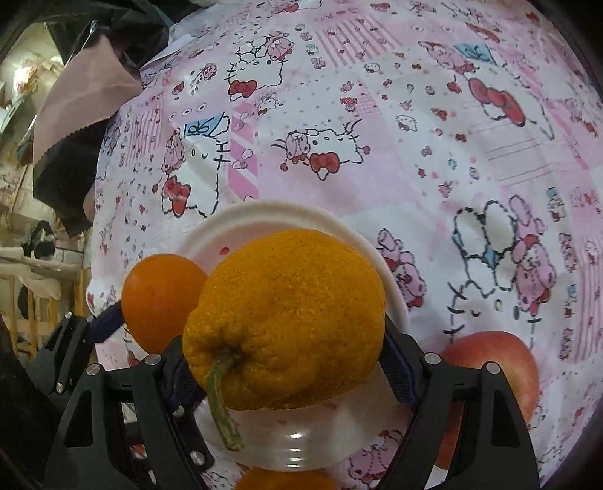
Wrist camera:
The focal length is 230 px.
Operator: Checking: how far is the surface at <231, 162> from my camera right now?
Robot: The camera is 20.0 cm from the surface at <231, 162>.
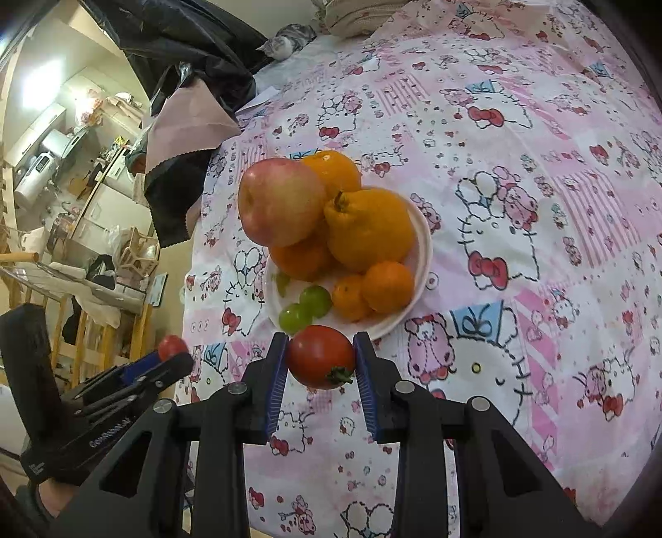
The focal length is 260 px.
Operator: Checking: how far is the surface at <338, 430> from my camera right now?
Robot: The camera is 21.6 cm from the surface at <338, 430>.
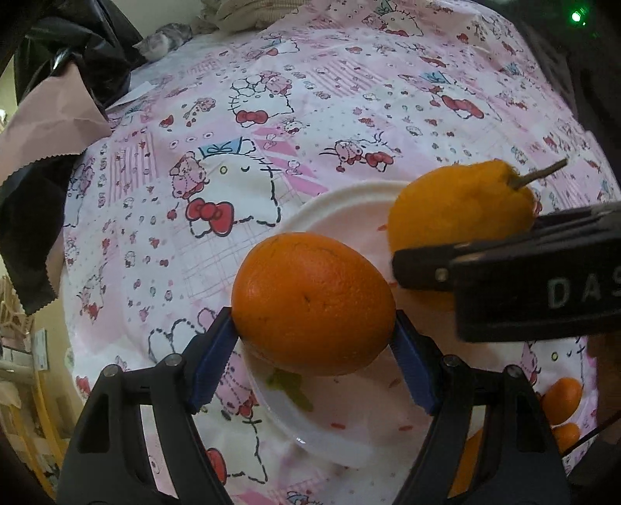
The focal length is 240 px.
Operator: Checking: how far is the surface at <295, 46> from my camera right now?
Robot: The camera is 33.9 cm from the surface at <295, 46>.
